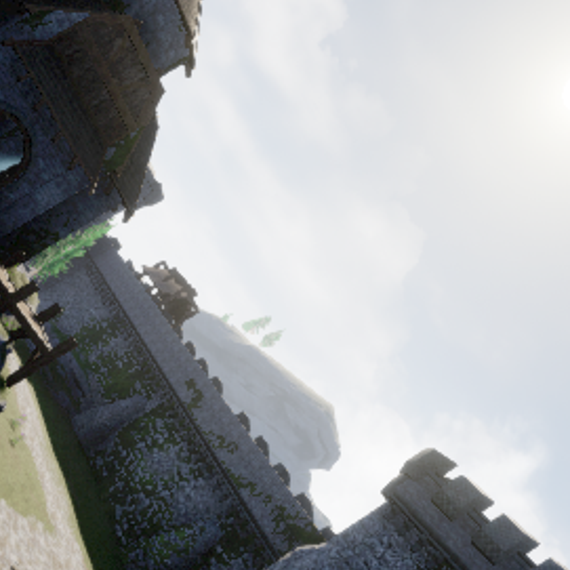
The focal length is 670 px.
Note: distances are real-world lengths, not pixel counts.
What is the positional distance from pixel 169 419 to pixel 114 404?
4.56 meters

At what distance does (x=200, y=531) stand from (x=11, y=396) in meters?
13.5

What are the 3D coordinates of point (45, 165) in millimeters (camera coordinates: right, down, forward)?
(-9265, -4580, 24569)

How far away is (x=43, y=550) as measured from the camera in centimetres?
2376

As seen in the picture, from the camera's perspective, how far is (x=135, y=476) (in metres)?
43.7

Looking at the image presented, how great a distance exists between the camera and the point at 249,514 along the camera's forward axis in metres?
38.6

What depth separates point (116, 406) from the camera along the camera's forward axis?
4793cm

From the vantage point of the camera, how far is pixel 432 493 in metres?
33.1

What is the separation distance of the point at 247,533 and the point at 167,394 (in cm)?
1392

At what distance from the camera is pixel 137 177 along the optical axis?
30.0 m

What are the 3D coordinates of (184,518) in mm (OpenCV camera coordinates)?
(-6387, 14208, 40125)

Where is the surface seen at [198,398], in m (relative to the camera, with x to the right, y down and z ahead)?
(-6.41, 8.04, 46.92)

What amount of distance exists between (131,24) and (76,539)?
22.3m

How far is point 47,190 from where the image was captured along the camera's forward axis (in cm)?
2497

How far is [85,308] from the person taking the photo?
61.4m

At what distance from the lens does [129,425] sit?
47580 millimetres

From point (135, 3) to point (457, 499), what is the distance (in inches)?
1011
